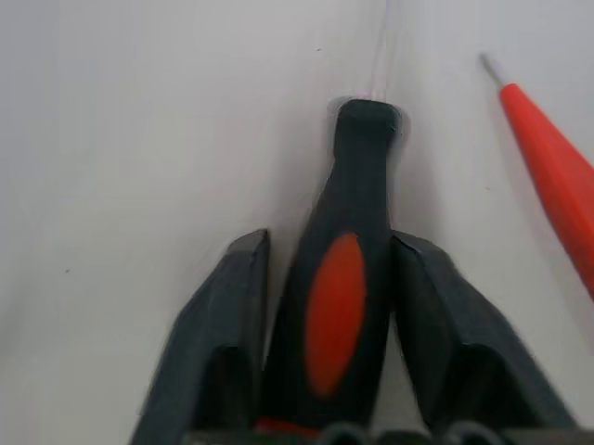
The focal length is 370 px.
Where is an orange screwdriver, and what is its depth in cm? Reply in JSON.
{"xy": [561, 173], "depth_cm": 10.8}
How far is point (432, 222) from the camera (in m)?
0.100
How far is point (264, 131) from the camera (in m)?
0.117
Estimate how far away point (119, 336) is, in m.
0.090
